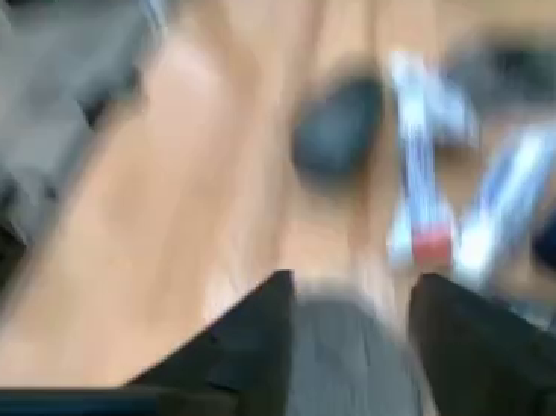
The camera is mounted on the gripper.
(1) Where along the depth axis is pixel x=377, y=188, counting from the camera? Round it.
Solution: about 27 centimeters
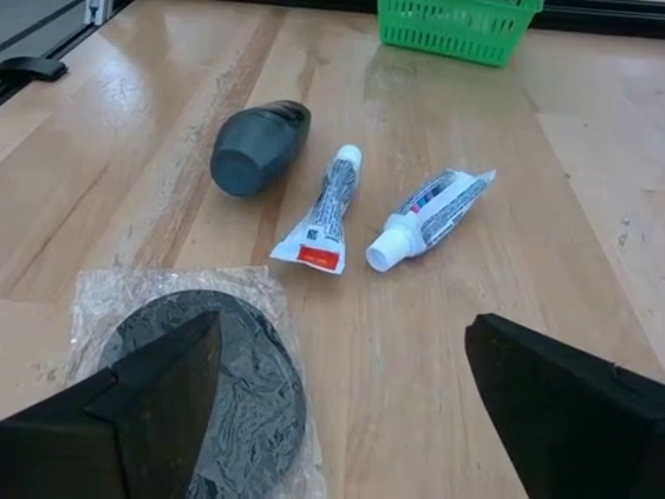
(2) Where along the depth axis is pixel x=309, y=390, counting from the camera? Round it.
Solution: about 18 centimeters
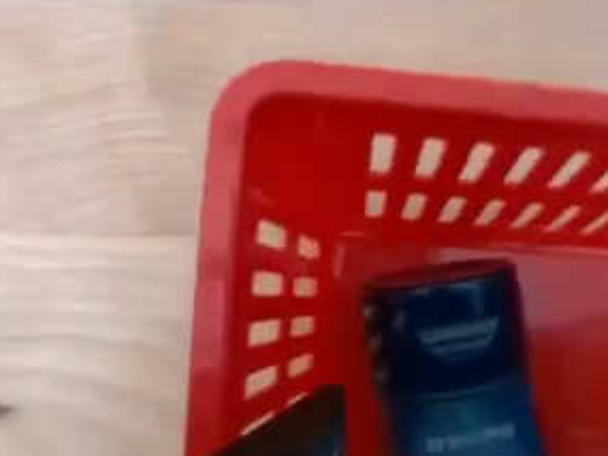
(3) Where along the depth axis is pixel x=592, y=376, counting from the camera? Round it.
Solution: about 14 centimeters
